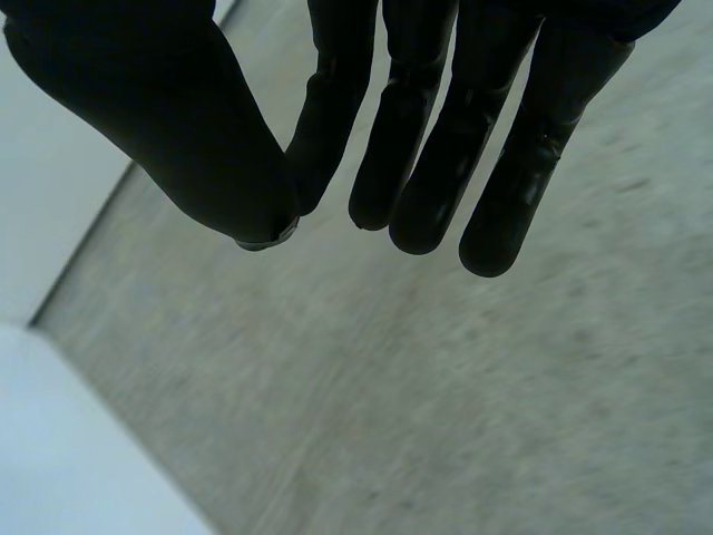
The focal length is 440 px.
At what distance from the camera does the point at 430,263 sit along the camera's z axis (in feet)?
1.696

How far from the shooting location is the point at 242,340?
23.45 inches

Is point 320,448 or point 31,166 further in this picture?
point 31,166

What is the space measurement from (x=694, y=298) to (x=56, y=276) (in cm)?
91.3

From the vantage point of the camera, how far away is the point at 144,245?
2.434ft

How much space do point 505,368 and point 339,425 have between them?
0.644 feet

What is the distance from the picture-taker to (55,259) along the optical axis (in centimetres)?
75.4

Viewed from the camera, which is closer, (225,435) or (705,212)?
(705,212)

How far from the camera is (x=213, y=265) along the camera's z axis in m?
0.660

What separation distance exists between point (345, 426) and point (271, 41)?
0.647 meters

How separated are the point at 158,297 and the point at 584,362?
0.594 m

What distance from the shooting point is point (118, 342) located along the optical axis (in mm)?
695

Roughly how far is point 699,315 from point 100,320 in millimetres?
809

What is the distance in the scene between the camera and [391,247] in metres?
0.544

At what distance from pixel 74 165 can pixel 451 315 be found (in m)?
0.658

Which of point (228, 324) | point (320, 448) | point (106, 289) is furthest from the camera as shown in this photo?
point (106, 289)

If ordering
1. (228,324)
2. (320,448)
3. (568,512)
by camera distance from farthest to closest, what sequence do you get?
(228,324)
(320,448)
(568,512)

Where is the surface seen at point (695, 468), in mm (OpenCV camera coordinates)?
(285, 170, 362)

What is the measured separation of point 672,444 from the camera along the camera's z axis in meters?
0.373

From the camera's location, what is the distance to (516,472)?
0.415 metres

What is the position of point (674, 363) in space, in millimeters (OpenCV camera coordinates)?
(288, 90, 389)

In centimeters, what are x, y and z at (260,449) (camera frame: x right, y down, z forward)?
(-11.3, 22.7, 53.5)

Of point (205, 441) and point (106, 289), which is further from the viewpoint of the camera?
point (106, 289)
